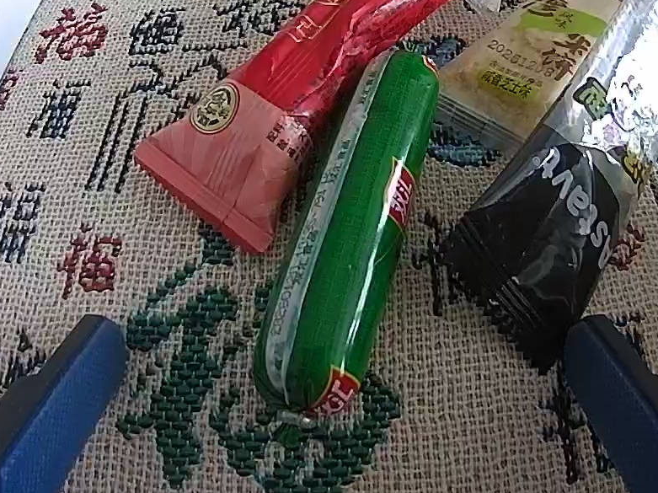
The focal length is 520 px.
From the camera's view, which side of the red packet @ (335, 56) should you push, left or right, to slide it away from the pale cracker pack? Right.
Which half of the picture would contain the pale cracker pack, right or left, after a flip that keeps the left and right edges where they are? Right.
